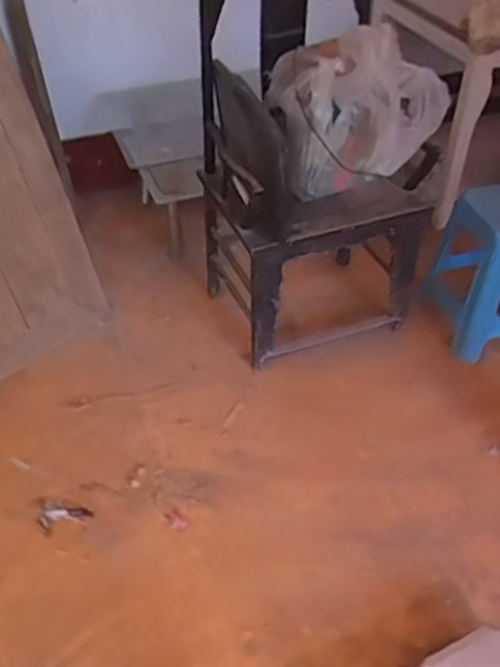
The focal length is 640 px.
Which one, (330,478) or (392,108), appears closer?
(392,108)

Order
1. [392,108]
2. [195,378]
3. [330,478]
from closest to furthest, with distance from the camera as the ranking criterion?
1. [392,108]
2. [330,478]
3. [195,378]

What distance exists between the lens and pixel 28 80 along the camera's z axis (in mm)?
2245

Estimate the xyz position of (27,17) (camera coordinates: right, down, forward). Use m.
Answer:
(-0.763, -1.085, 2.183)

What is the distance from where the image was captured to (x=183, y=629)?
1428 mm

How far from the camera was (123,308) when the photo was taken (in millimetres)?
2141

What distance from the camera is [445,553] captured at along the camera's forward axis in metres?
1.648

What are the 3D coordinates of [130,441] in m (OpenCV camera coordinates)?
(-0.338, 0.306, 1.795)

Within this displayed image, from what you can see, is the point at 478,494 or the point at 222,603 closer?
the point at 222,603

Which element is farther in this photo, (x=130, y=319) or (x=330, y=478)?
(x=130, y=319)

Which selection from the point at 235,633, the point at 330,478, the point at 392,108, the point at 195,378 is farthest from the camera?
the point at 195,378

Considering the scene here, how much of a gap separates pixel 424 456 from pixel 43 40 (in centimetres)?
191.8

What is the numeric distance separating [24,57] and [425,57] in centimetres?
146.0

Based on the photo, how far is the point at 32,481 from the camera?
1703 mm

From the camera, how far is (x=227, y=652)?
139.6 centimetres

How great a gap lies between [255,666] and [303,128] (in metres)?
1.272

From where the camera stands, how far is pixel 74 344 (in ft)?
6.620

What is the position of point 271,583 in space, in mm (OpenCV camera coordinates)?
(49, 587, 1484)

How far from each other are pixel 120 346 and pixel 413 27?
156.9 cm

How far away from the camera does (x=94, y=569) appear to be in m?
1.523

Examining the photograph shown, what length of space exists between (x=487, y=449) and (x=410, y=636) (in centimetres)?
61.5

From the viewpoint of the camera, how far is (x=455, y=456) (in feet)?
5.870

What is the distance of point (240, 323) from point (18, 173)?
0.836 m
